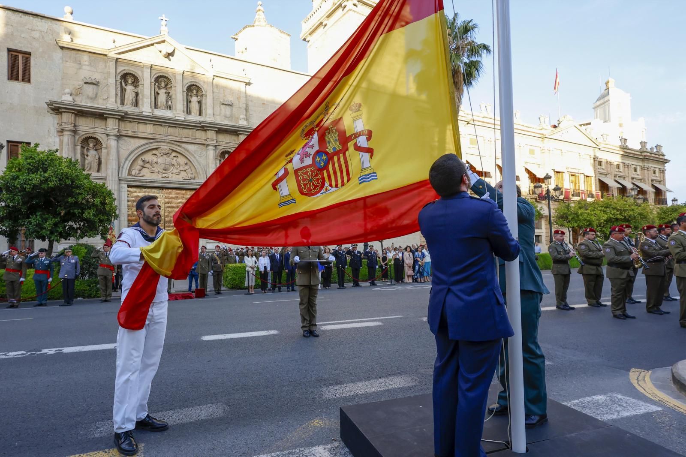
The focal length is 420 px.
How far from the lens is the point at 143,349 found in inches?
141

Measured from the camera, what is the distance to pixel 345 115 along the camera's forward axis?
3.70 meters

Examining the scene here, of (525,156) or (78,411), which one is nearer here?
(78,411)

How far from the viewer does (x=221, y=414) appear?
392 centimetres

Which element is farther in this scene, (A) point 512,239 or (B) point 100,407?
(B) point 100,407

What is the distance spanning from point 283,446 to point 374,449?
0.87 meters

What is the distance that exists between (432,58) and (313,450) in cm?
321

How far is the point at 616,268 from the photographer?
9.25 metres

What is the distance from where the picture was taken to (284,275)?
19.3 metres

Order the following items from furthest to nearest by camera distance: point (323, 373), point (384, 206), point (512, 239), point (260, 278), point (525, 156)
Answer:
point (525, 156)
point (260, 278)
point (323, 373)
point (384, 206)
point (512, 239)

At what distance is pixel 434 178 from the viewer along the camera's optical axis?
2.53 m

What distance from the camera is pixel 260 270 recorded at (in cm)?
1759

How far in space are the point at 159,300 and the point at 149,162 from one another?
25790 millimetres

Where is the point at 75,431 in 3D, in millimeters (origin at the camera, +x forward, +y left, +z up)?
(3578, 2271, -1725)

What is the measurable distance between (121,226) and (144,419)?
24634mm

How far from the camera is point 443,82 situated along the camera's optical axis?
3.41 m

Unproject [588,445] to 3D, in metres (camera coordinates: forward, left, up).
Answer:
(2.77, -1.61, -1.43)

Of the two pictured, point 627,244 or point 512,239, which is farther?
point 627,244

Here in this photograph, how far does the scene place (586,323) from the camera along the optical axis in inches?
326

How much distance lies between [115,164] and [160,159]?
8.88ft

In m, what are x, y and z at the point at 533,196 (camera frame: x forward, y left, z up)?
(43.75, -19.72, 3.36)

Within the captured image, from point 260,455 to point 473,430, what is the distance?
159cm

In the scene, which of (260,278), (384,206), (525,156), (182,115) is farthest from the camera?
(525,156)
